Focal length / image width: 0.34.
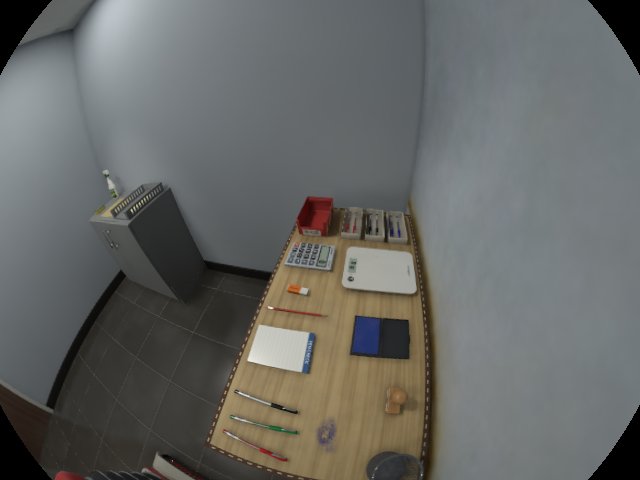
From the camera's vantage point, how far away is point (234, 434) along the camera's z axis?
1.009 ft

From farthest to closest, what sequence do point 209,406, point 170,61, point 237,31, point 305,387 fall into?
point 209,406, point 170,61, point 237,31, point 305,387

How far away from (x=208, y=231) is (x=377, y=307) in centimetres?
129.1

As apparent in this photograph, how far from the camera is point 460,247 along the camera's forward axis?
1.288 ft

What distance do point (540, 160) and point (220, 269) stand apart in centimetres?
189.2

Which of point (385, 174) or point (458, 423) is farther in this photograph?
point (385, 174)

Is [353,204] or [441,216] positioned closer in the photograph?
[441,216]

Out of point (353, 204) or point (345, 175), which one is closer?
point (345, 175)

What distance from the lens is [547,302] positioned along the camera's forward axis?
0.133m

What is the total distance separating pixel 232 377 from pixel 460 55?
3.042 ft

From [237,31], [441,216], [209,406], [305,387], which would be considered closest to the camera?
[305,387]

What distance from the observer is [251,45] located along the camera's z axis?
0.606 metres

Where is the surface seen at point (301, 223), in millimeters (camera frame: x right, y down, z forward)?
(-70, -63, 818)

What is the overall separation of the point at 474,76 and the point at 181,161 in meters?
1.382

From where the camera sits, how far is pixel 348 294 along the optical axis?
595mm

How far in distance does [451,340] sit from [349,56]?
3.086ft

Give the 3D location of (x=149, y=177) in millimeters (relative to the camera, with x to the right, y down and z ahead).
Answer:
(-1221, -447, 1172)

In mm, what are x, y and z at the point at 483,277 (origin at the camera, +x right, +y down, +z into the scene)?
(273, 63, 287)

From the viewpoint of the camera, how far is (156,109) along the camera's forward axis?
83.0 cm

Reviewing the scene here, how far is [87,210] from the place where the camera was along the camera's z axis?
1.130m

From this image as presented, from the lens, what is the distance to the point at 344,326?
20.47 inches

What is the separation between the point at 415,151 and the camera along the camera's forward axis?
801 millimetres

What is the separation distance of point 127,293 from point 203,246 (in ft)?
3.481
